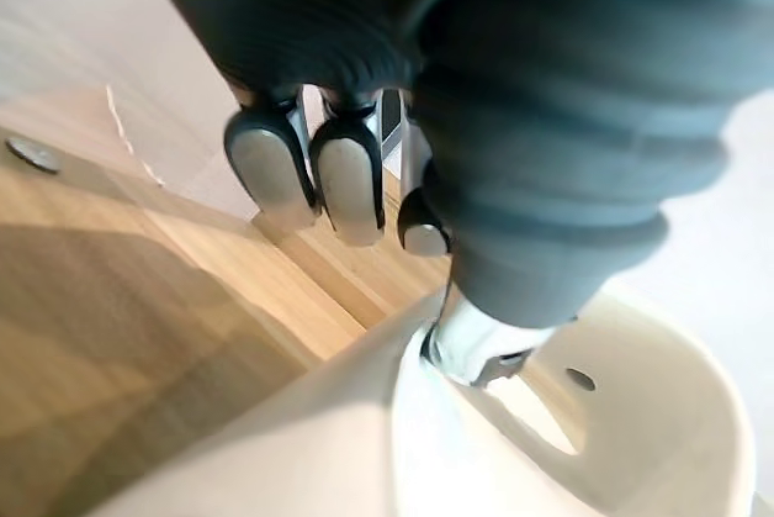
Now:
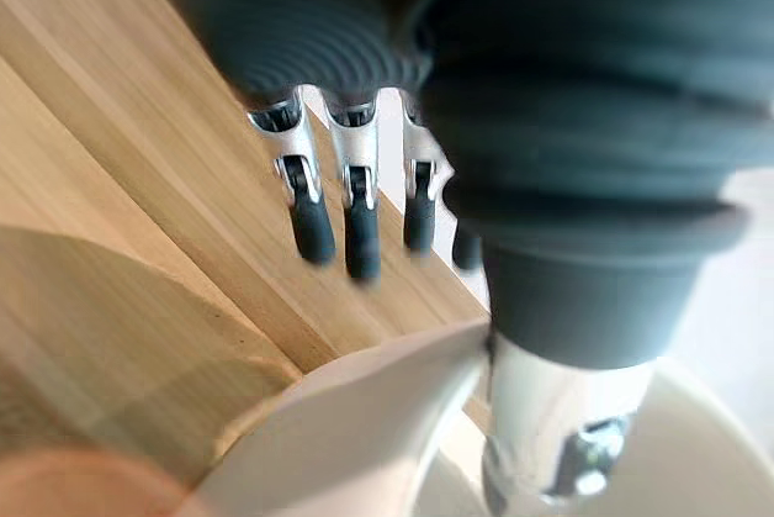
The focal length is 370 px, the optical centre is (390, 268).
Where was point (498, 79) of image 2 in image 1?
on the gripper
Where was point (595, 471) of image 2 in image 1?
on the gripper
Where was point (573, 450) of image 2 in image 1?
on the gripper
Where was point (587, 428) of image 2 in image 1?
on the gripper
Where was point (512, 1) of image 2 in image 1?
on the gripper
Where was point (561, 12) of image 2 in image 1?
on the gripper
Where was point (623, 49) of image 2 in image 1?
on the gripper
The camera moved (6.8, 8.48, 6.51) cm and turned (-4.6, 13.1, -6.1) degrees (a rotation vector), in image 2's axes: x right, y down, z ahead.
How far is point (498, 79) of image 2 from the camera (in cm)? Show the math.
In image 1: it moves with the camera, so can't triangulate
Depth by eye ≈ 5.2 cm
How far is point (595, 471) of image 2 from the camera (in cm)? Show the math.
In image 1: it moves with the camera, so can't triangulate
Depth by eye ≈ 8.1 cm
